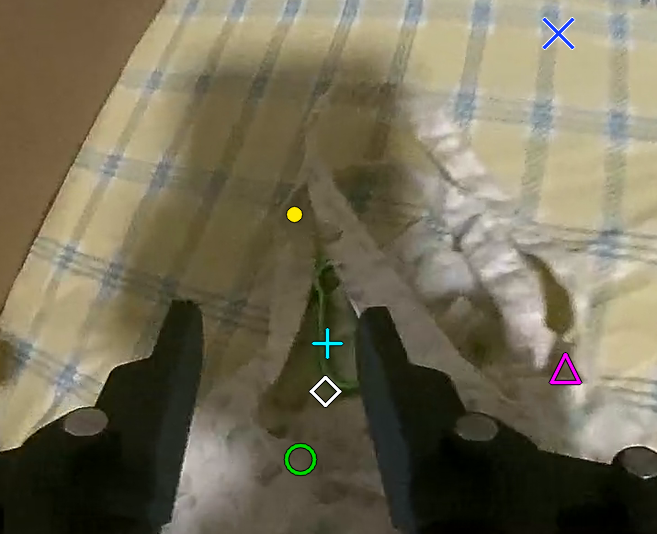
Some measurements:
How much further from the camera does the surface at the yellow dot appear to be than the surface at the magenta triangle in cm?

6.1

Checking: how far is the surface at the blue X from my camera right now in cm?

19.8

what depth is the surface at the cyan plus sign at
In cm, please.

18.1

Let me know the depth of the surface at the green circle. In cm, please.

16.9

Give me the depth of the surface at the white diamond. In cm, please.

17.5

